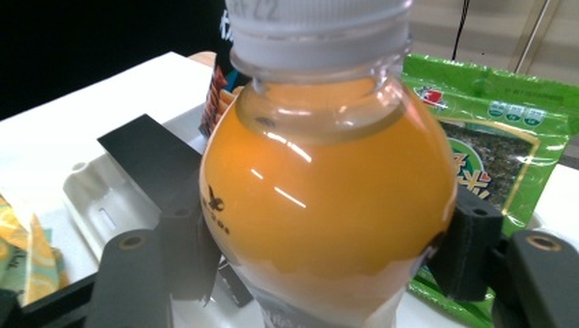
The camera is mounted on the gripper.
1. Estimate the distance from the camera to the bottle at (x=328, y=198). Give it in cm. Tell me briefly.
It's about 5.5 cm away.
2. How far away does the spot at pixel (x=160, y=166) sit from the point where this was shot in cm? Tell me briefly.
Roughly 21.8 cm.
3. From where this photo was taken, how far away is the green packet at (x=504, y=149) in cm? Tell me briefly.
Looks like 18.2 cm.
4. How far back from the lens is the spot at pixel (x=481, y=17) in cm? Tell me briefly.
It's 108.1 cm away.
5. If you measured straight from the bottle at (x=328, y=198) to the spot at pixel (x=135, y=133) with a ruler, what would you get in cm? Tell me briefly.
It comes to 24.5 cm.
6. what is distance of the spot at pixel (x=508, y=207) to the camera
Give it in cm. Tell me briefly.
17.2 cm or so.
